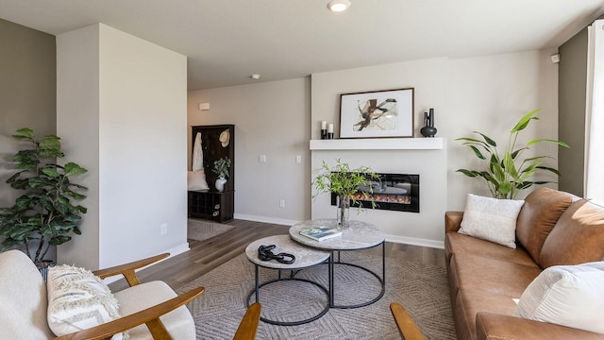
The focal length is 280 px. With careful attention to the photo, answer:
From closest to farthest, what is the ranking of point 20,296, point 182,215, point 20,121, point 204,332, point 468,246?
point 20,296
point 204,332
point 468,246
point 20,121
point 182,215

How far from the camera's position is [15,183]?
244 cm

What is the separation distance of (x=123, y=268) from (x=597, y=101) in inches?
146

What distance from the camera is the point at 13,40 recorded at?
260 cm

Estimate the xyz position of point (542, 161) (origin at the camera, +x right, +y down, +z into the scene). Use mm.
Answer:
(2795, -104, 3312)

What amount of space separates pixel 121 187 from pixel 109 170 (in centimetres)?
20

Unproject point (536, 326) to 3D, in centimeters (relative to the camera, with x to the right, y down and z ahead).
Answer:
(76, 51, 93)

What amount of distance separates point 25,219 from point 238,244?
6.80 feet

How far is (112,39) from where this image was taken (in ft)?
8.72

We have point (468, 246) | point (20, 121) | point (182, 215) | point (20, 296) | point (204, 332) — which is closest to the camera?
point (20, 296)

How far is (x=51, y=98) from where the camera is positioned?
9.36 feet

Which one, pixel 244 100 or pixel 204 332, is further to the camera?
pixel 244 100

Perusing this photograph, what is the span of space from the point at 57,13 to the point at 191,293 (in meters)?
2.68

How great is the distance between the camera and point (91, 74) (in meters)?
2.61

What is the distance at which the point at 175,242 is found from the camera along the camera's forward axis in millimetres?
3355

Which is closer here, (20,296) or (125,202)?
(20,296)

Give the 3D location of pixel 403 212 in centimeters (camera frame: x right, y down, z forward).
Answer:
(134, 57, 375)

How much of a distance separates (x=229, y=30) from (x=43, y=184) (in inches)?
84.0

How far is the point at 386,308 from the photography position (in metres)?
2.15

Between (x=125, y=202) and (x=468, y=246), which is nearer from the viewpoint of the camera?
(x=468, y=246)

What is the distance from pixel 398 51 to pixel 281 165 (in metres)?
2.39

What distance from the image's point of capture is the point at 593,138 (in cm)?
238

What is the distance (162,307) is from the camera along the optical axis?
46.3 inches
